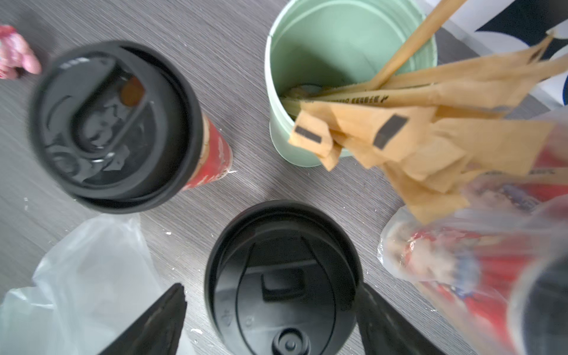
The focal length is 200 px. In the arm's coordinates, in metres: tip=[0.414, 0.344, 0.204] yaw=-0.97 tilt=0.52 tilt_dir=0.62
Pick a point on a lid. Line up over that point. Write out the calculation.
Lid: pixel (282, 274)
Spot straight below the gripper: (274, 289)
Gap right in the image ≈ 0.004 m
Gap up in the image ≈ 0.007 m
Image right, in the arm's axes = (cos(yaw), sin(yaw)) = (cos(-0.97), sin(-0.97)) = (0.565, -0.825)
Image up, in the arm's axes = (-sin(yaw), cos(yaw)) = (0.825, 0.565)
Move = gap right * image right + gap up * image up = 0.004 * (0.565, -0.825) + 0.007 * (0.825, 0.565) = (0.008, 0.001) m
Goal = tip + move = (0.414, 0.344) + (0.008, 0.001) = (0.422, 0.345) m
Length of the move = sqrt(0.008^2 + 0.001^2) = 0.008 m
Already lined up (within 0.02 m)? 0.008 < 0.02, so yes
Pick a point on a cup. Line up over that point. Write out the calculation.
Cup: pixel (127, 142)
Spot straight below the gripper: (274, 289)
Gap right in the image ≈ -0.075 m
Gap up in the image ≈ 0.067 m
Image right, in the arm's axes = (cos(yaw), sin(yaw)) = (cos(-0.97), sin(-0.97)) = (0.565, -0.825)
Image up, in the arm's axes = (-sin(yaw), cos(yaw)) = (0.825, 0.565)
Move = gap right * image right + gap up * image up = -0.075 * (0.565, -0.825) + 0.067 * (0.825, 0.565) = (0.013, 0.100) m
Goal = tip + move = (0.414, 0.344) + (0.013, 0.100) = (0.427, 0.444) m
Length of the move = sqrt(0.013^2 + 0.100^2) = 0.101 m
Already lined up (within 0.02 m)? 0.101 >= 0.02, so no
